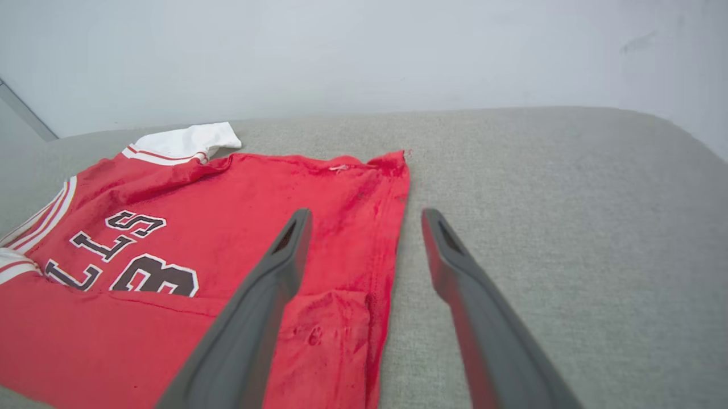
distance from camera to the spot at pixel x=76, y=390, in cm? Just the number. 16.5
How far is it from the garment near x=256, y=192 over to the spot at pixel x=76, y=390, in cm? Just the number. 18.7
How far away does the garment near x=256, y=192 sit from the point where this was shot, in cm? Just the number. 27.3
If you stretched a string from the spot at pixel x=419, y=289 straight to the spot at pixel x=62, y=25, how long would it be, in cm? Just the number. 86.9
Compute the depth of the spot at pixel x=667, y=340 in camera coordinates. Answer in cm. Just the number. 14.7
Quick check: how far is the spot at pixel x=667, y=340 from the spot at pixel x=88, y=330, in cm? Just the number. 37.4
